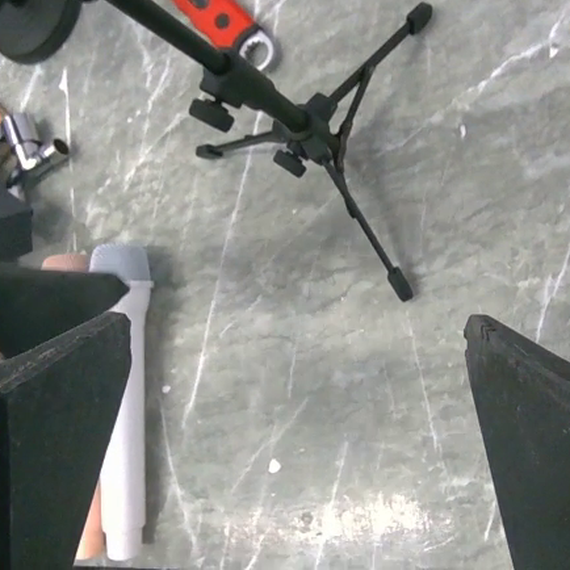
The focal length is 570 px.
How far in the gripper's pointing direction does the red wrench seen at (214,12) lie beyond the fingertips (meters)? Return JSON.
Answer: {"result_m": 0.347}
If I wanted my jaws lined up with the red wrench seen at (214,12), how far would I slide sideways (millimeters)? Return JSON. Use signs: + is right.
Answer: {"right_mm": -75}
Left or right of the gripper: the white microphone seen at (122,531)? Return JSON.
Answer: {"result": "left"}
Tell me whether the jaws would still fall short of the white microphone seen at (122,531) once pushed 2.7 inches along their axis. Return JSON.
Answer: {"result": false}
